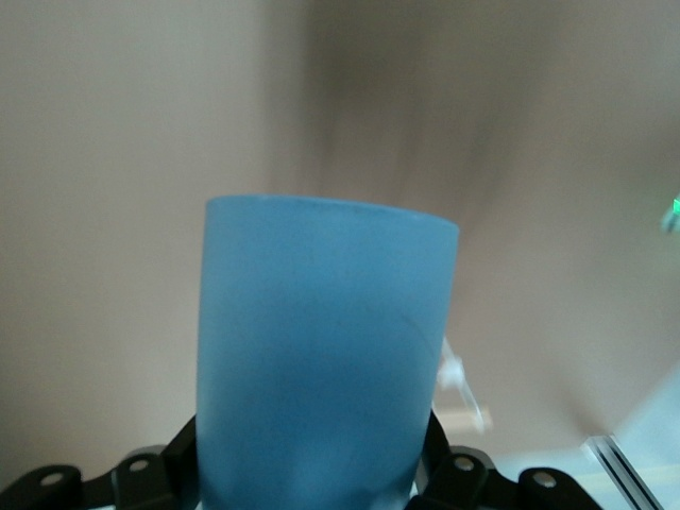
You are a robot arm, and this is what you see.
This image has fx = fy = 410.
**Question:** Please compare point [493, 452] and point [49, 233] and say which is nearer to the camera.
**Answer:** point [49, 233]

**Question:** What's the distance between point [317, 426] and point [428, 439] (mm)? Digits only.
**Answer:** 45

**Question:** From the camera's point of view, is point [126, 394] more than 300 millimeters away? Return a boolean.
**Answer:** True

